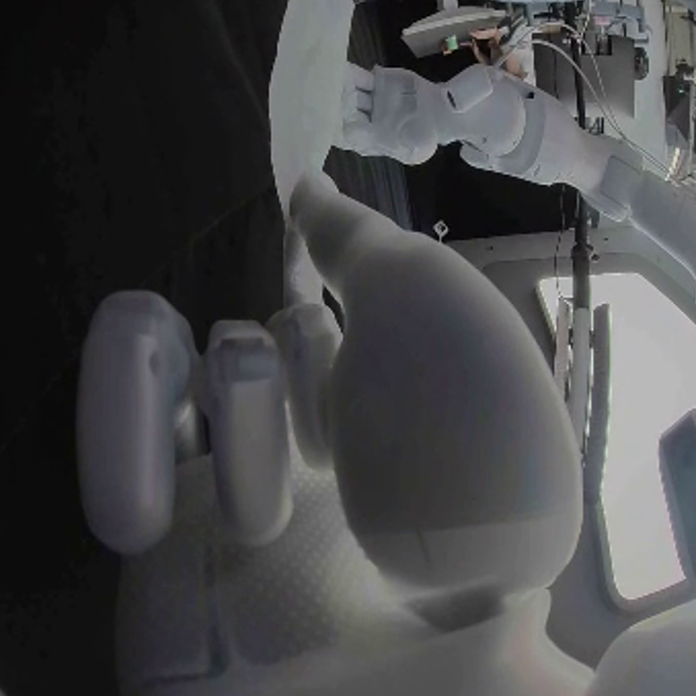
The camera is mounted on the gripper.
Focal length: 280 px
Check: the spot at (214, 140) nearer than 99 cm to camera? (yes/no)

yes

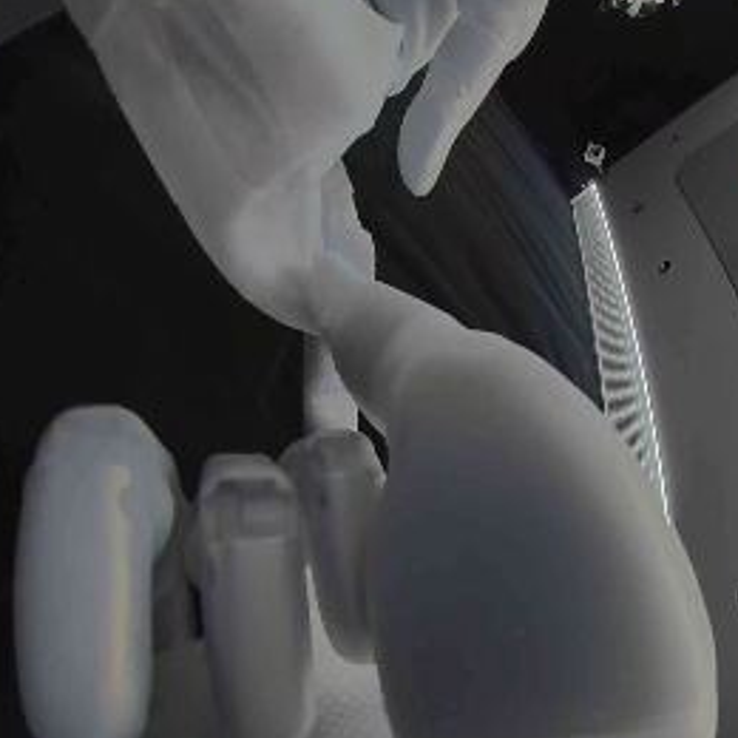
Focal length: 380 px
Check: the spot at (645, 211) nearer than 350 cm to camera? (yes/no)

yes

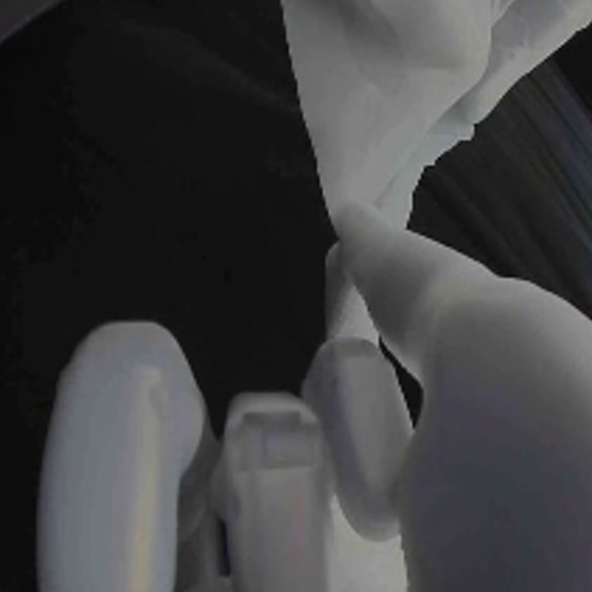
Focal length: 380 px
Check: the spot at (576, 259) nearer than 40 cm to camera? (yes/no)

no

